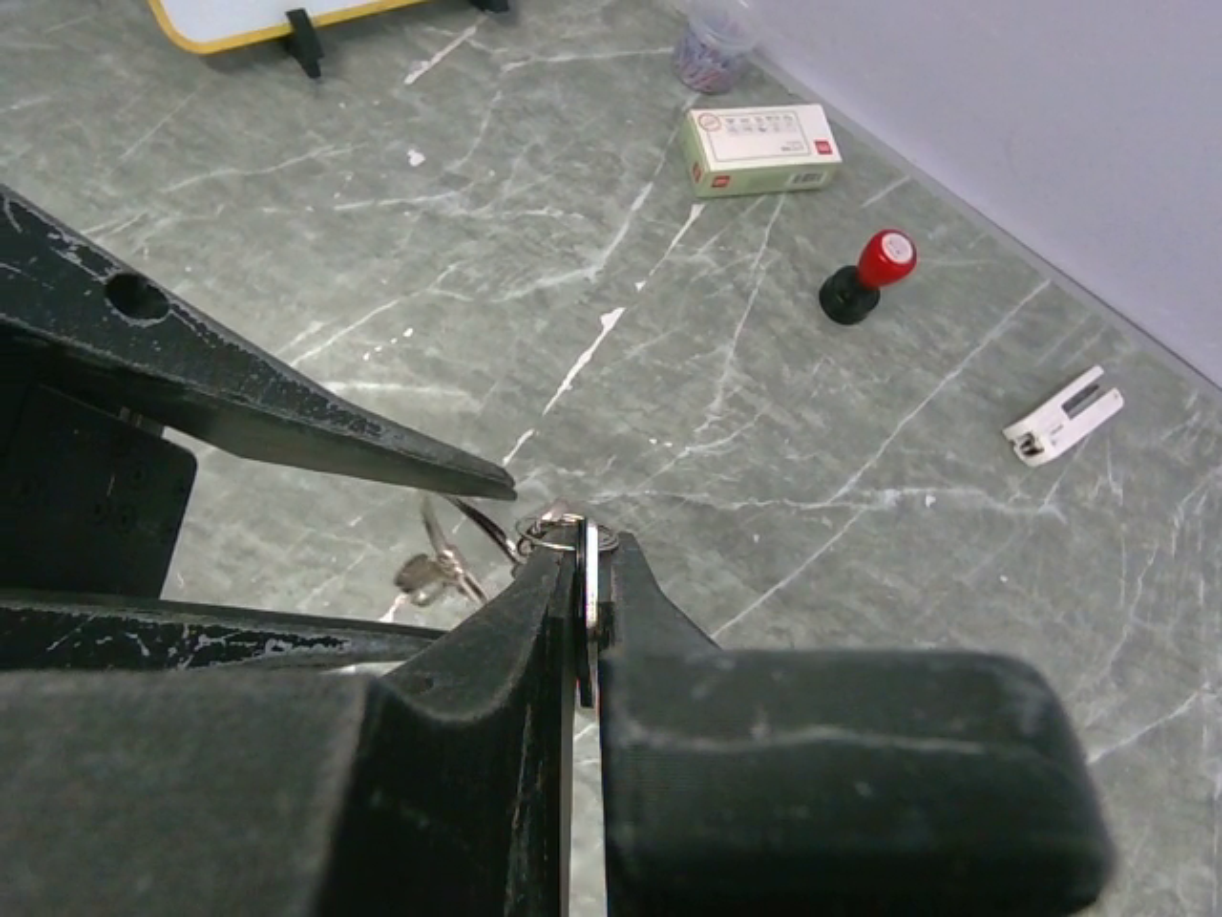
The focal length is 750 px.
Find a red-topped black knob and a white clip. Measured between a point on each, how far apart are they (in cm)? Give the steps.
Red-topped black knob: at (888, 256), depth ≈ 50.2 cm
White clip: at (1051, 430), depth ≈ 55.1 cm
Difference in the image plane ≈ 18.0 cm
Depth difference = 55.1 - 50.2 = 4.9 cm
Straight-line distance = √(difference in the image plane² + depth difference²) = √(18.0² + 4.9²) = 18.7 cm
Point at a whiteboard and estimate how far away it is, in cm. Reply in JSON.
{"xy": [193, 33], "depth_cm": 47.4}
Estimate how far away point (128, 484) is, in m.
0.160
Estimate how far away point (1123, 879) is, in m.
0.486
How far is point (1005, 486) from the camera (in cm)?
55.9
